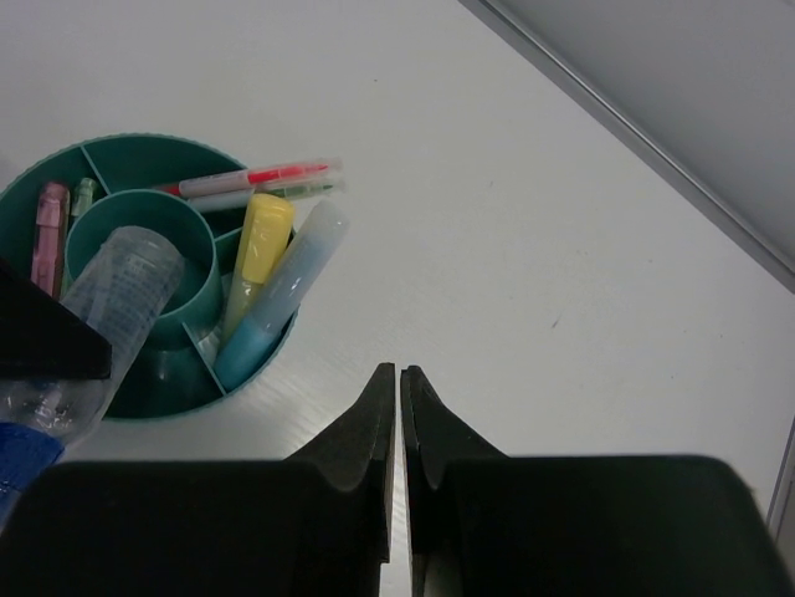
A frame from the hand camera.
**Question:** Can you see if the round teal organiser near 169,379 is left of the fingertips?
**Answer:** yes

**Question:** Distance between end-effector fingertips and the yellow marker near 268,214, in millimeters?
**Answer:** Roughly 136 mm.

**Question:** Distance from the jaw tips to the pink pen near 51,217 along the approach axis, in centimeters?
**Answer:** Looks like 11 cm.

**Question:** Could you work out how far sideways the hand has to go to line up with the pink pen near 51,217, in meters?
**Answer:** That's 0.18 m to the left.

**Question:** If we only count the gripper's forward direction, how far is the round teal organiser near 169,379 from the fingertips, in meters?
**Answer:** Roughly 0.08 m.

